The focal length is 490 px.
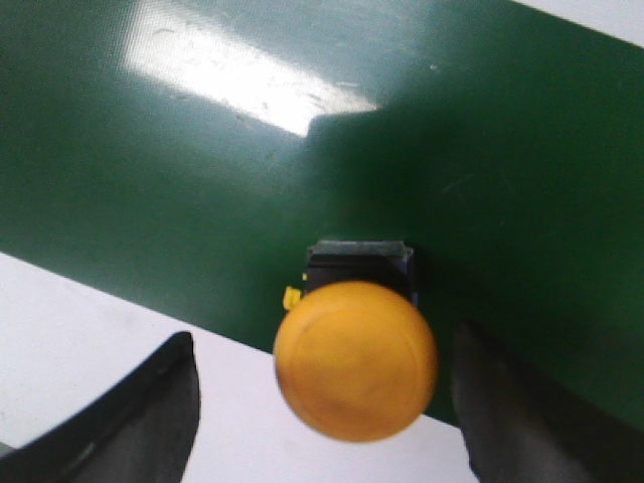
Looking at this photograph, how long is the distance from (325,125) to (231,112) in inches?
1.35

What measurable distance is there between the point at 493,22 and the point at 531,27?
0.49 inches

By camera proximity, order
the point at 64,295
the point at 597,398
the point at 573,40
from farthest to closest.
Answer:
the point at 64,295, the point at 597,398, the point at 573,40

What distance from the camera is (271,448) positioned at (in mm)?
281

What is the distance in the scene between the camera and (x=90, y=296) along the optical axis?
0.900 feet

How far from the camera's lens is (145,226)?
190mm

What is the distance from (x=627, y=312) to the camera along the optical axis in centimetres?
18.0

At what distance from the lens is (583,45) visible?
0.165m

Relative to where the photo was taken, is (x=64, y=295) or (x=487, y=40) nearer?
(x=487, y=40)

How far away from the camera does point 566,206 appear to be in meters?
0.175

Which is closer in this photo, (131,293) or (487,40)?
(487,40)

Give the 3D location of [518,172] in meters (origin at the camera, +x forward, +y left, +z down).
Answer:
(0.174, -0.070, -0.020)

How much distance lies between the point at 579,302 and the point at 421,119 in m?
0.088

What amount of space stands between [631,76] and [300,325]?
143 mm

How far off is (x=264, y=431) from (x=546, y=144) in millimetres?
209

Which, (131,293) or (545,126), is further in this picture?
(131,293)

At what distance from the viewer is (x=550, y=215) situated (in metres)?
0.176

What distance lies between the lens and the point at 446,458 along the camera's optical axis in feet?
0.891

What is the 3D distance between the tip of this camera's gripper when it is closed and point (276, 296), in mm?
77

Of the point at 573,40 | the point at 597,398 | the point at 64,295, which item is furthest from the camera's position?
the point at 64,295

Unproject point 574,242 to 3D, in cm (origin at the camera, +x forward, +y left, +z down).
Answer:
(17.7, -9.0, 0.4)

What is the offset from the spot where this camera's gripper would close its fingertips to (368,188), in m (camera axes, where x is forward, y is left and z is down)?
(0.063, -0.015, -0.047)

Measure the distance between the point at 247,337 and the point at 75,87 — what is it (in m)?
0.113

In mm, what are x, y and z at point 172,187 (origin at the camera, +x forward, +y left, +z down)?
(186, 55, -16)

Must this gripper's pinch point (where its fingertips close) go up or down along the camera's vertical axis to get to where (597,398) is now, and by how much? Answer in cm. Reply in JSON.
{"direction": "down", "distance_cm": 3.1}

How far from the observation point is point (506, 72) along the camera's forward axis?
16.9 cm

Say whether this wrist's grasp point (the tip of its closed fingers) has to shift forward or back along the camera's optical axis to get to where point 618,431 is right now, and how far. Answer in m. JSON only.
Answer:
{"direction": "back", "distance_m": 0.046}
